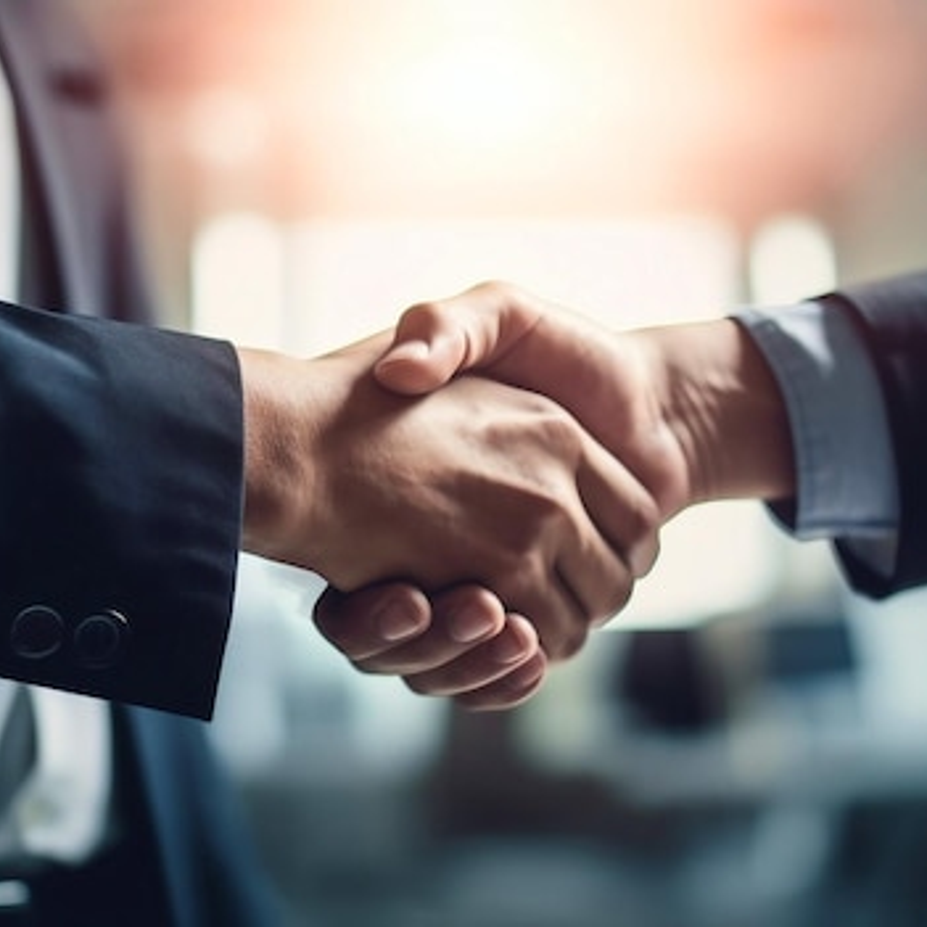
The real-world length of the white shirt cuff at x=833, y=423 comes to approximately 0.09 metres.
